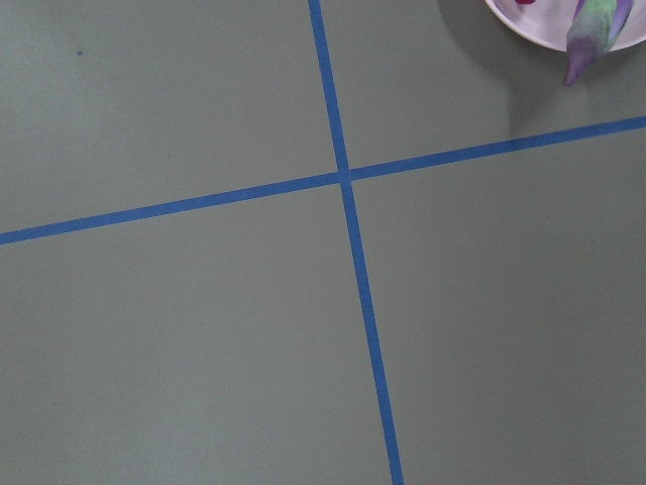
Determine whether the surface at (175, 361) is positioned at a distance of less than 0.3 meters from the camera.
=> no
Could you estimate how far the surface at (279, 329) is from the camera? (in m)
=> 0.431
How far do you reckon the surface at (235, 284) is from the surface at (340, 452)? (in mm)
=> 182
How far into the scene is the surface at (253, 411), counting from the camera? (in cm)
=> 43.4
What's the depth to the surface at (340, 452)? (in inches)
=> 16.9
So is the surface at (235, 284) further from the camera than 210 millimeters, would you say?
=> yes
